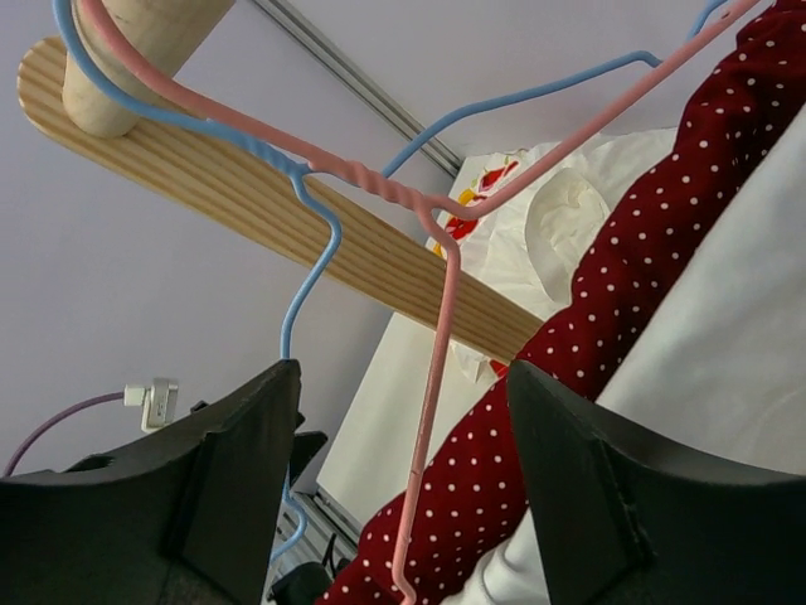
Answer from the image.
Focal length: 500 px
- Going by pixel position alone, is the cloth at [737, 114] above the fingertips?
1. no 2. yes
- 2
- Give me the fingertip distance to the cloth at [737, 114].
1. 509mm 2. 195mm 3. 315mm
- 2
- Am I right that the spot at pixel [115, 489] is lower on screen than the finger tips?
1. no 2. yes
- 2
